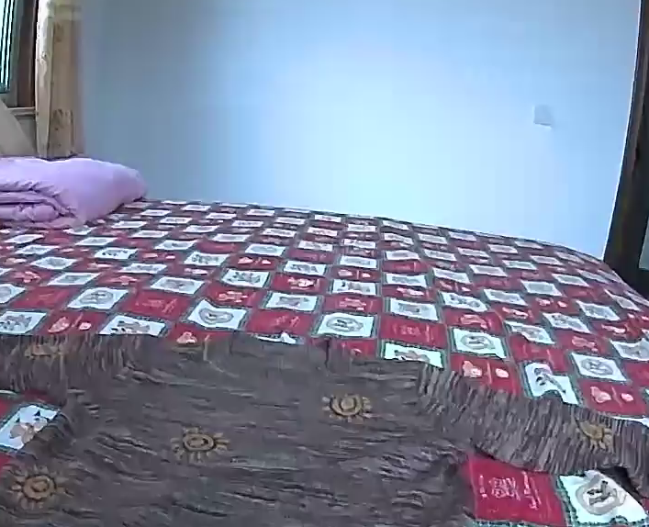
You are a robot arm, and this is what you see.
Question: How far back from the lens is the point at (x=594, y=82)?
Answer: I'd estimate 2.35 m.

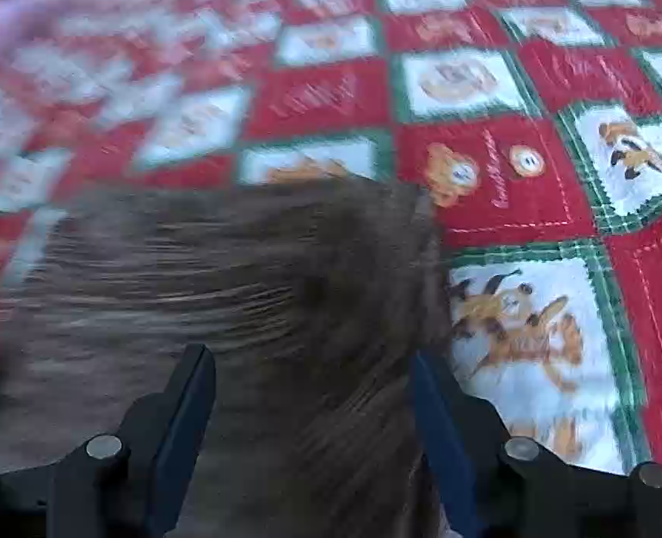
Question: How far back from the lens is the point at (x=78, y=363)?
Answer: I'd estimate 0.18 m.

